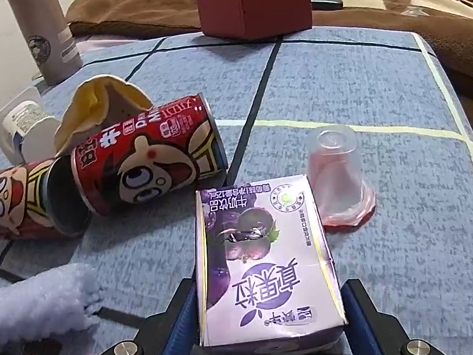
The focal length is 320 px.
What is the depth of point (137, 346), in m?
0.075
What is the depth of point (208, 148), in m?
0.167
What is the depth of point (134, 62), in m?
0.339
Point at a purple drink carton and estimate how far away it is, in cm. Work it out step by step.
Pixel: (267, 284)
Edge pixels: (196, 280), (332, 260)
Size in the image = sqrt((332 - 196)^2 + (280 - 260)^2) = 137 px
Physical size: about 4.9 cm
Depth = focal length * physical size / size in the image = 320 * 4.9 / 137 = 11.4 cm
